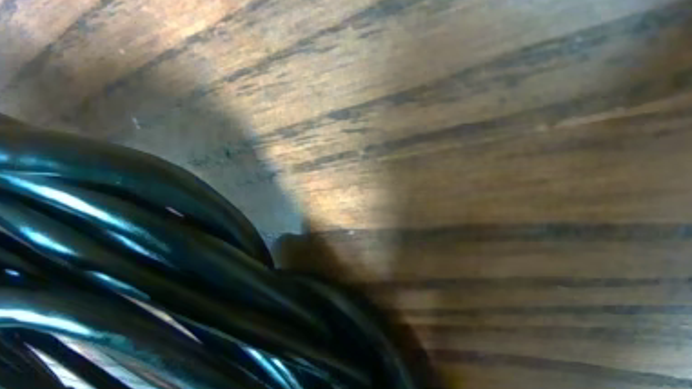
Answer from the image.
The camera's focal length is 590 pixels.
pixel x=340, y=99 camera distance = 3 inches
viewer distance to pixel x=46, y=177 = 3 inches
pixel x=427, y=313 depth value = 3 inches
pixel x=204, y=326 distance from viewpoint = 3 inches
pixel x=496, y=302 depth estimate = 3 inches
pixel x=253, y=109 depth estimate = 3 inches
